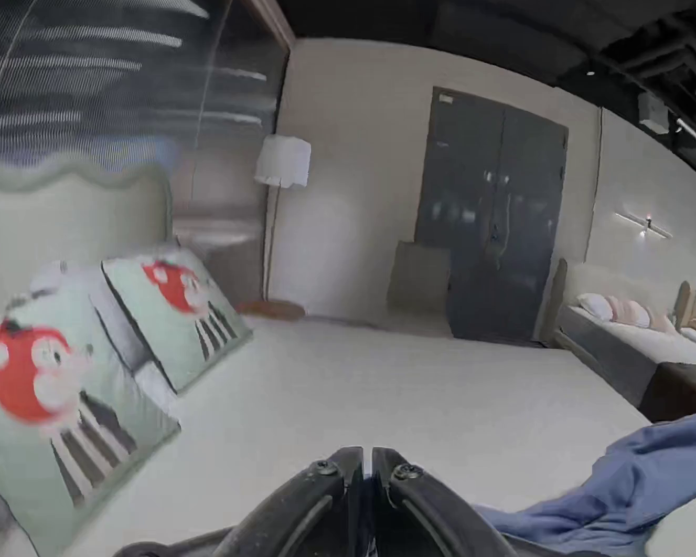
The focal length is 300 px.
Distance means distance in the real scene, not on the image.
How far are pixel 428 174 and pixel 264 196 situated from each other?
1.481 meters

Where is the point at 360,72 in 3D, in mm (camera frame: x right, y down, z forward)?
(68, -1969, 2435)

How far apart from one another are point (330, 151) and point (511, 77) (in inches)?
77.54

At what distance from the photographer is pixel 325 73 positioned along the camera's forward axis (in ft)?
8.080

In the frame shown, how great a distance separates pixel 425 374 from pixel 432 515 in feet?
2.913

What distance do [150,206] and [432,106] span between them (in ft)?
8.017

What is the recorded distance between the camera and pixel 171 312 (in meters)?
0.738

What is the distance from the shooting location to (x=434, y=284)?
1840 millimetres

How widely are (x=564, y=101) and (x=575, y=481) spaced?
3488 mm

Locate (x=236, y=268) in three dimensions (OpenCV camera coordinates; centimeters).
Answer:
(-86.2, -9.5, 223.5)

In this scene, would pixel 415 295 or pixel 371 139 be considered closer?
pixel 415 295

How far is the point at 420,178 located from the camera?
257.9 cm

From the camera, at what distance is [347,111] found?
8.245ft

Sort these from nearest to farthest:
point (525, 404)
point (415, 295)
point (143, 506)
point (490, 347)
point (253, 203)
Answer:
1. point (143, 506)
2. point (525, 404)
3. point (490, 347)
4. point (415, 295)
5. point (253, 203)

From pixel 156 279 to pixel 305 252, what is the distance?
6.579 ft

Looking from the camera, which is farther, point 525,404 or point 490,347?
point 490,347

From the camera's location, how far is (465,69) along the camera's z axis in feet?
7.652

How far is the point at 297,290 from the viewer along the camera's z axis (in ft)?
9.146

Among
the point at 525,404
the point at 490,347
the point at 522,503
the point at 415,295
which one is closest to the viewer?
the point at 522,503

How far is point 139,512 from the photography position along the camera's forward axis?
1.002 ft

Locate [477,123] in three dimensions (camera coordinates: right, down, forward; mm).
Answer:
(1165, -1514, 2433)

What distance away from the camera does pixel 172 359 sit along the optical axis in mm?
680

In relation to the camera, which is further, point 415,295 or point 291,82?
point 291,82
